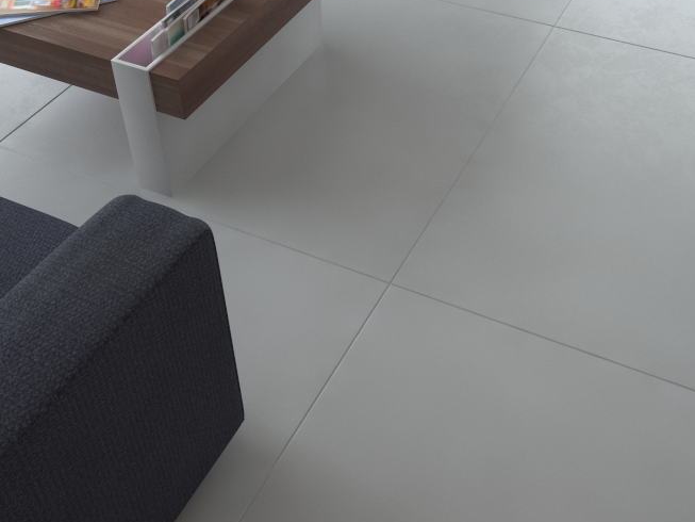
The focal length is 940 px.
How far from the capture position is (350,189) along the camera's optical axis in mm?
2123

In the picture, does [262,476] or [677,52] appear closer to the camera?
[262,476]

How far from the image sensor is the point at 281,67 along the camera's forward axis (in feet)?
7.82

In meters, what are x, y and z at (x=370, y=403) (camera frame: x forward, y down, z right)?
(1.72, 0.25, 0.04)

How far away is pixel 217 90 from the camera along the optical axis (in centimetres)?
214

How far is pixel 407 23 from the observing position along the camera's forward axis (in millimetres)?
2605

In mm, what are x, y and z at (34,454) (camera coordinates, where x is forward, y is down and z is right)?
(1139, 221, -362)

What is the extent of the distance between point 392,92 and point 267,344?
2.79ft

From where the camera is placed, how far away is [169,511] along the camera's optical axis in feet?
4.97

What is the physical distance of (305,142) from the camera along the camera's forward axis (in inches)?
88.5

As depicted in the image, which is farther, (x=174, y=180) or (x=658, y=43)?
(x=658, y=43)

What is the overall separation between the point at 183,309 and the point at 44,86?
1.34 meters

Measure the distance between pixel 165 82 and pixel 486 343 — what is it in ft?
2.68

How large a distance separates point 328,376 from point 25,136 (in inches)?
41.5

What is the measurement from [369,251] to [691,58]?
111 cm

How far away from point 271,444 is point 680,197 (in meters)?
1.05

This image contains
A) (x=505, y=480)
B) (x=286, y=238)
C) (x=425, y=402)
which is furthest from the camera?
(x=286, y=238)

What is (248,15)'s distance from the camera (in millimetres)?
2023

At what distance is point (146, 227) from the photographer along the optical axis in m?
1.33

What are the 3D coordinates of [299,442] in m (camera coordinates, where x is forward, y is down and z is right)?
(1.67, 0.31, -0.08)

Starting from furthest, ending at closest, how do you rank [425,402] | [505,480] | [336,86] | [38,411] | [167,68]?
1. [336,86]
2. [167,68]
3. [425,402]
4. [505,480]
5. [38,411]

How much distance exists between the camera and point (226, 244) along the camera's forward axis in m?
2.01
